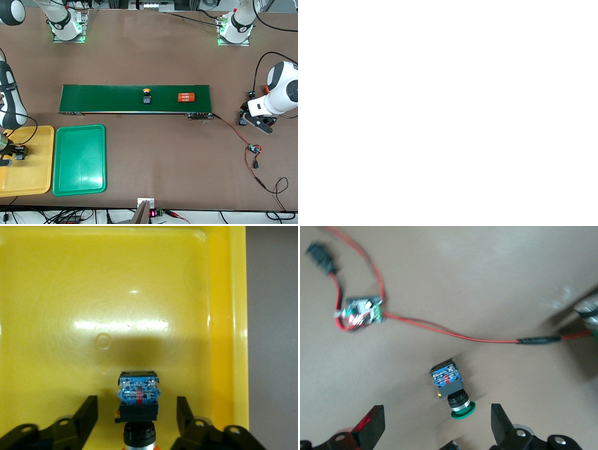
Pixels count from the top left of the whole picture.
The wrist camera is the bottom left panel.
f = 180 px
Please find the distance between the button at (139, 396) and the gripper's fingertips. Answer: 0.6 in
